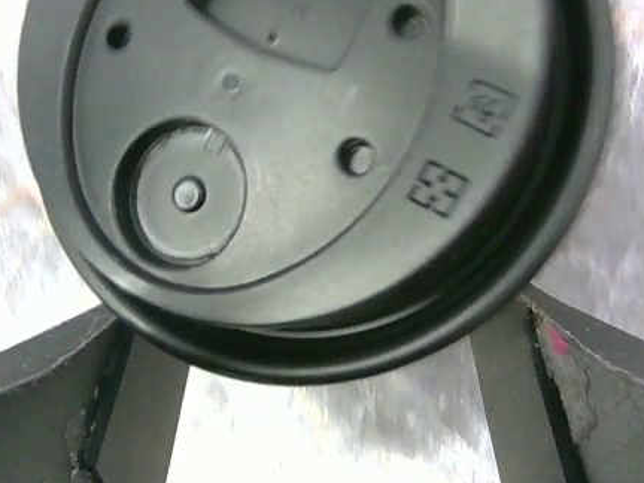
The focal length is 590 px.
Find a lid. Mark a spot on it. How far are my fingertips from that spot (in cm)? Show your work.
Where the fingertips would meet: at (331, 270), depth ~ 14.9 cm
Lid: at (328, 345), depth ~ 7.6 cm
Forward = object depth - fingertip depth = 7.6 - 14.9 = -7.3 cm
Right of the fingertips ~ 0.1 cm
Down from the fingertips ~ -0.1 cm
Straight-line distance = sqrt(forward**2 + right**2 + down**2) = sqrt((-7.3)**2 + 0.1**2 + (-0.1)**2) = 7.3 cm
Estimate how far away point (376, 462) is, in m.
0.165
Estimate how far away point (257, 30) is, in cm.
7.4
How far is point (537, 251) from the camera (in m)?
0.070
